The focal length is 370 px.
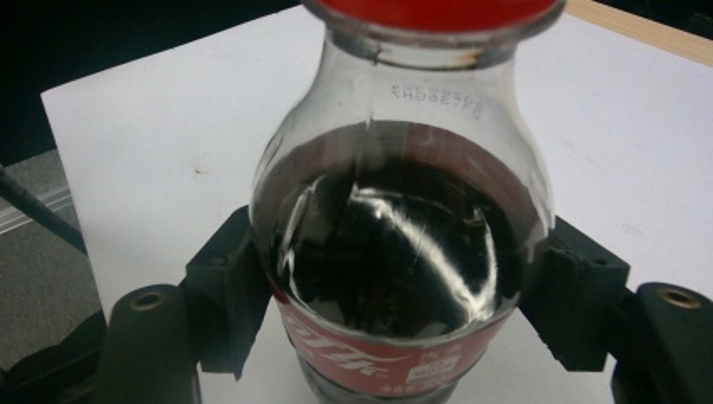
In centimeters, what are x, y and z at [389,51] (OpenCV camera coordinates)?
(0.5, -2.1, 5.1)

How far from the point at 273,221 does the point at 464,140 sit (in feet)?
0.129

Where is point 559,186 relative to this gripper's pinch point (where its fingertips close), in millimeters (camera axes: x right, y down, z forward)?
(128, -17, 133)

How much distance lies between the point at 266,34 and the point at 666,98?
37.6 centimetres

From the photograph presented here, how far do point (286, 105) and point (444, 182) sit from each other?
0.905 ft

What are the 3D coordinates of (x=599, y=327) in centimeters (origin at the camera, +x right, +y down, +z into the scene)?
(4.9, 2.5, 7.3)

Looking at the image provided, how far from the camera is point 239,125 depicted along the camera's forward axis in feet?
0.992

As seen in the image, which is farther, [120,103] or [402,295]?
[120,103]

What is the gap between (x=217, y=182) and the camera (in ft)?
0.867

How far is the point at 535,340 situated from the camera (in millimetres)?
183

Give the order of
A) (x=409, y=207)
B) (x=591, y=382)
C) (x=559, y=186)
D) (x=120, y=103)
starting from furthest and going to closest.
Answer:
1. (x=120, y=103)
2. (x=559, y=186)
3. (x=591, y=382)
4. (x=409, y=207)

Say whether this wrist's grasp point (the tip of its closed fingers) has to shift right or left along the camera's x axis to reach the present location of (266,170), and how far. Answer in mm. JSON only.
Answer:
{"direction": "left", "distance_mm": 27}

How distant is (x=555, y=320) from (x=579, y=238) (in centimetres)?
1.9

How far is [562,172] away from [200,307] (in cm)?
25.5

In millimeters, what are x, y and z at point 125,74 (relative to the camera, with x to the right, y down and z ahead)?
(-228, -125, 359)

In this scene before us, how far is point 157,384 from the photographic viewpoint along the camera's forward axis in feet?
0.160

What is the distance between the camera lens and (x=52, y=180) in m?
1.189

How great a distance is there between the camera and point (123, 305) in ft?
0.209

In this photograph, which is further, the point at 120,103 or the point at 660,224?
the point at 120,103

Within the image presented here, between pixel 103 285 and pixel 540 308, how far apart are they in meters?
0.236

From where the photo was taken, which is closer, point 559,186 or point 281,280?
point 281,280

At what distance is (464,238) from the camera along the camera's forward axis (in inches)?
2.53

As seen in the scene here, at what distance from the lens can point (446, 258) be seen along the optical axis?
6.4 cm

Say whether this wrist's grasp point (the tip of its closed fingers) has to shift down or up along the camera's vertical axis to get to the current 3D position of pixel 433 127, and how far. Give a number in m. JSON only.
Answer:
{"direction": "up", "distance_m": 0.019}

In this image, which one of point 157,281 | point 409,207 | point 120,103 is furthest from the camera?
point 120,103

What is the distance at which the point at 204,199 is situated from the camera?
0.837ft

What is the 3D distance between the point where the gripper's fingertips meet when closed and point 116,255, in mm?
201
